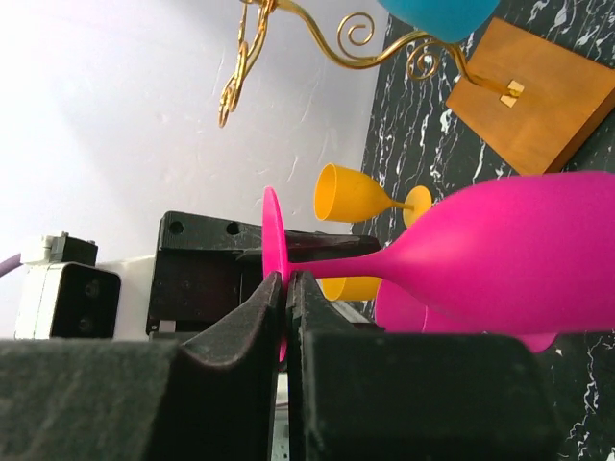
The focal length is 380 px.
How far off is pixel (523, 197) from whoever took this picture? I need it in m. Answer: I'd say 0.160 m.
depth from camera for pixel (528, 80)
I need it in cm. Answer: Approximately 41.6 cm.
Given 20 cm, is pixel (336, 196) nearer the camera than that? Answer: No
